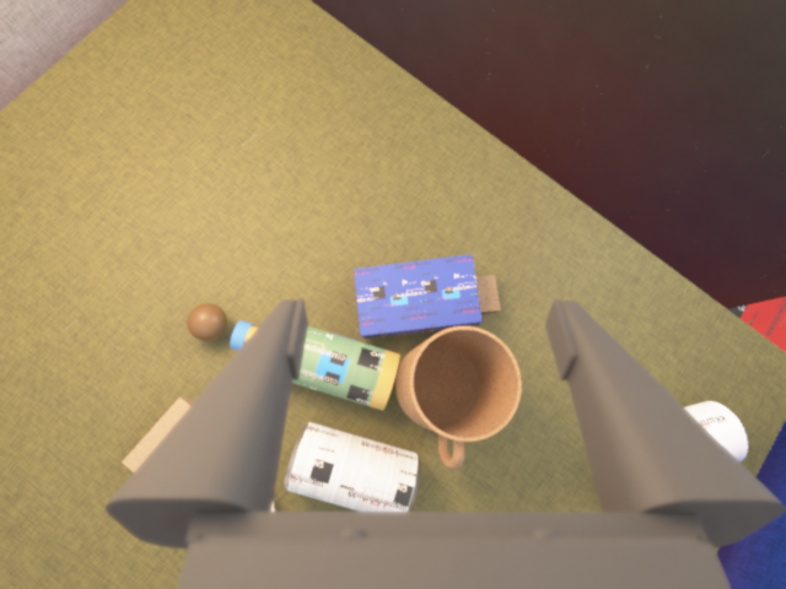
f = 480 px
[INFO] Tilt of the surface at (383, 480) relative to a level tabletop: 8°
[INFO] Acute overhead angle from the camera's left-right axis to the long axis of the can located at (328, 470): 16°
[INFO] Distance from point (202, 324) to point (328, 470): 19.2 centimeters
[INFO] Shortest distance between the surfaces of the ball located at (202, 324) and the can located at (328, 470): 12.8 centimeters
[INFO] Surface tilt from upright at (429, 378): 90°
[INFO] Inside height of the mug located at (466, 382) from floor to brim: 12.2 centimeters
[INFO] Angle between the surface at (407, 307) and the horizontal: 10°
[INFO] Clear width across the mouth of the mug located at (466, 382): 9.2 centimeters
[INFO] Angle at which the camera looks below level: 77°
